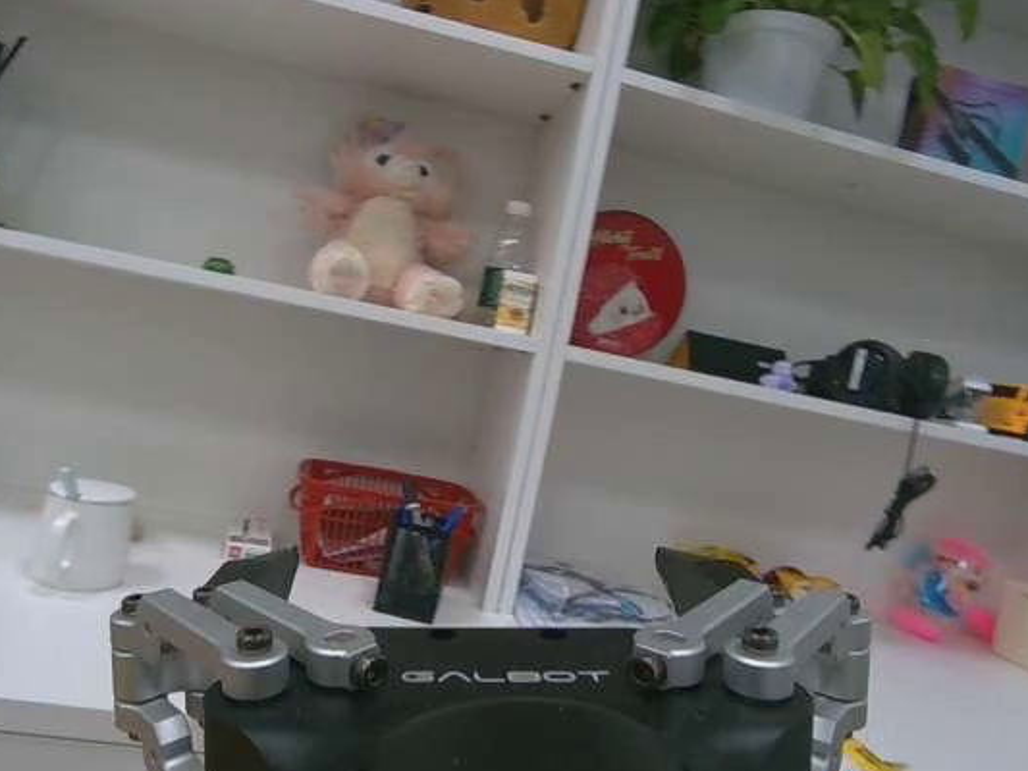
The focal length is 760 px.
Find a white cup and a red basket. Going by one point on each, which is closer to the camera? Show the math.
White cup: at (80, 548), depth ≈ 74.3 cm
Red basket: at (346, 504), depth ≈ 95.6 cm
Compare the depths: 74.3 < 95.6
Closer: white cup
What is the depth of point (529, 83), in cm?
98.0
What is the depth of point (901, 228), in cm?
125.0
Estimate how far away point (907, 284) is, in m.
1.261
